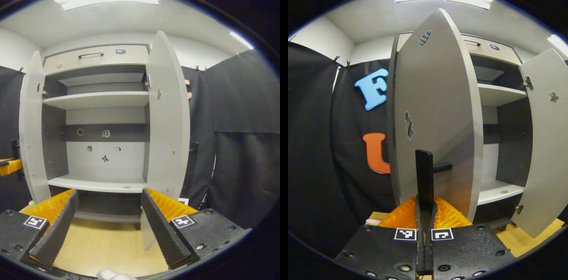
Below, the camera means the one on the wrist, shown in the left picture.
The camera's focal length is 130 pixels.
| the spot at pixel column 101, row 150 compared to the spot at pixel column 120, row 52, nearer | the spot at pixel column 120, row 52 |
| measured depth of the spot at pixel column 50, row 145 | 50.3 cm |
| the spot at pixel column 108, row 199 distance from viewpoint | 73.0 cm |
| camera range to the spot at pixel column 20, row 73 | 60.9 cm |
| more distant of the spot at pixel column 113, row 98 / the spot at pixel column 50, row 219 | the spot at pixel column 113, row 98 |
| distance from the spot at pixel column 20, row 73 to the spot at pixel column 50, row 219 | 142.8 cm |
